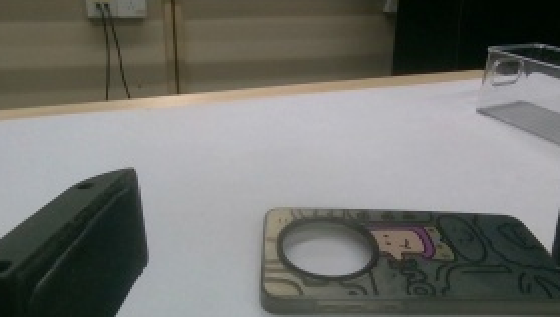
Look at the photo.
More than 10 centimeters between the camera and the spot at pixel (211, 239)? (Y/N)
Y

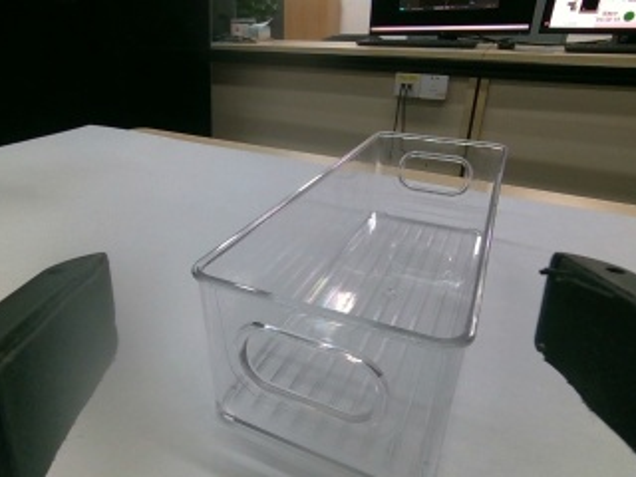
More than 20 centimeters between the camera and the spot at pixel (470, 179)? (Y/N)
Y

